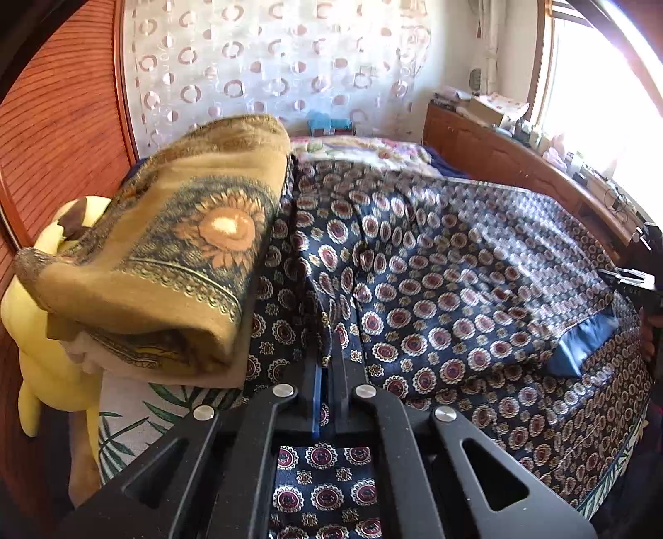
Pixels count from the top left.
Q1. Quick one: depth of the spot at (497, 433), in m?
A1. Roughly 0.100 m

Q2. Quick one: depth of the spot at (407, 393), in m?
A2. Roughly 0.120 m

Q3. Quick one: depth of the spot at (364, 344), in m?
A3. Roughly 0.138 m

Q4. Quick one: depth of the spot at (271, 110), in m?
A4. Roughly 1.519 m

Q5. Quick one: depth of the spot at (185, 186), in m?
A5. Roughly 0.144 m

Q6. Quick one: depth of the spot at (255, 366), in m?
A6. Roughly 0.121 m

